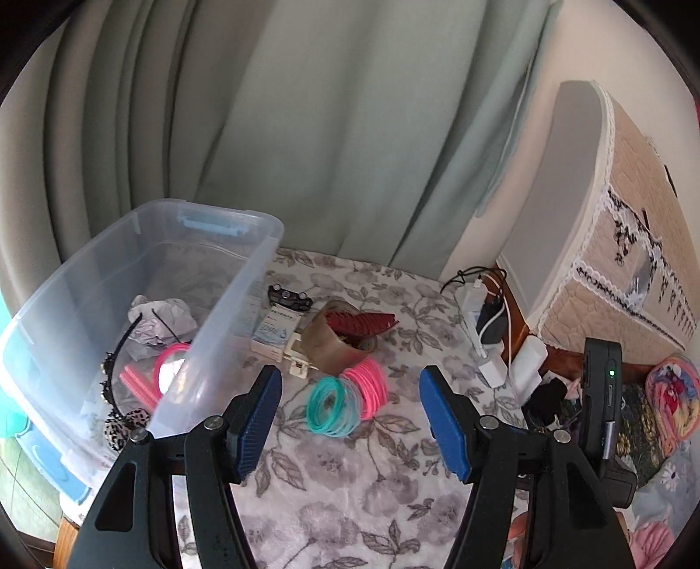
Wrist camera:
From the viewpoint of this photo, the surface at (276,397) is 11 centimetres away.
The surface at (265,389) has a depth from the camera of 10 centimetres.
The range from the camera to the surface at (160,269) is 32 centimetres.
